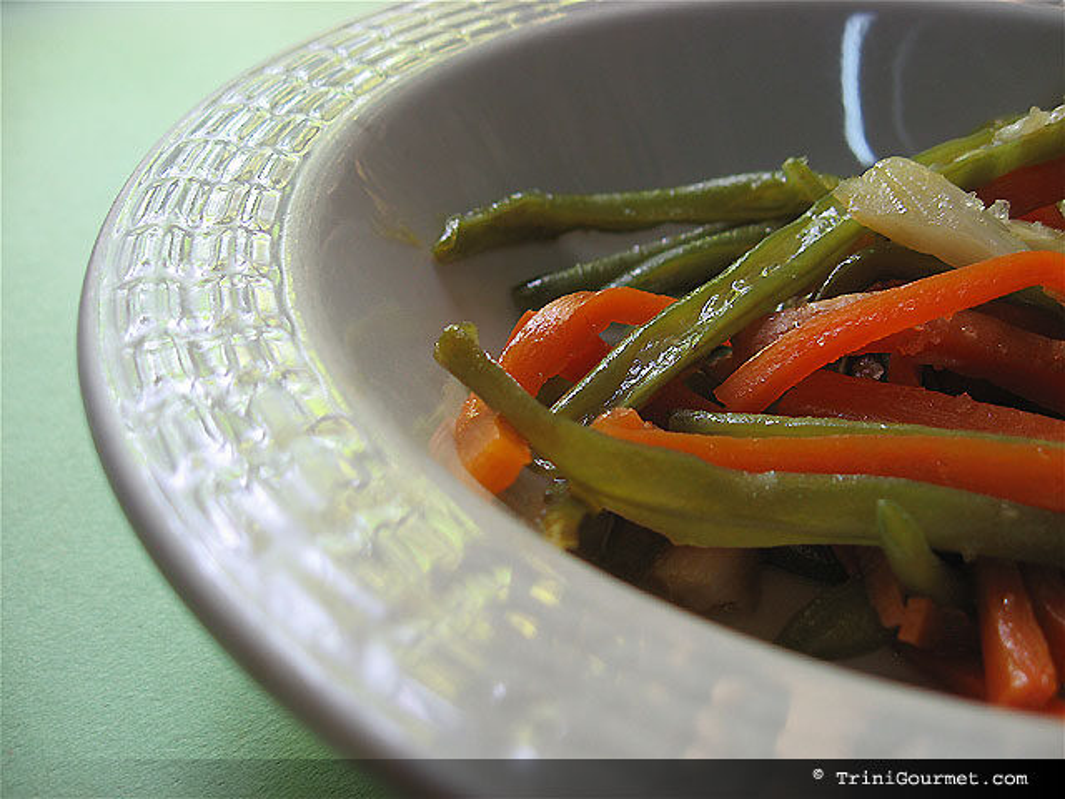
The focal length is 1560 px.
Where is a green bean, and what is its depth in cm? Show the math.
Pixel: (619, 210)
Opposite edges: (440, 237), (802, 190)
Size in pixels = √((802 - 440)² + (237 - 190)²) = 365 px
Actual size ≈ 6.3 cm
Depth = focal length × actual size / size in pixels = 1560 × 6.3 / 365 = 26.9 cm
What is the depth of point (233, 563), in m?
0.171
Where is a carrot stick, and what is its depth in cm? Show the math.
Pixel: (539, 363)
Opposite edges: (463, 465), (616, 288)
Size in pixels = √((616 - 463)² + (465 - 288)²) = 234 px
Actual size ≈ 3.4 cm
Depth = focal length × actual size / size in pixels = 1560 × 3.4 / 234 = 22.7 cm
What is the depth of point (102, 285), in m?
0.210
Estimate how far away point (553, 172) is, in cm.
28.5
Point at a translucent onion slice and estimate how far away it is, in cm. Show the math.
Pixel: (927, 213)
Opposite edges: (842, 182), (1029, 248)
Size in pixels = √((1029 - 842)² + (248 - 182)²) = 198 px
Actual size ≈ 2.9 cm
Depth = focal length × actual size / size in pixels = 1560 × 2.9 / 198 = 22.8 cm
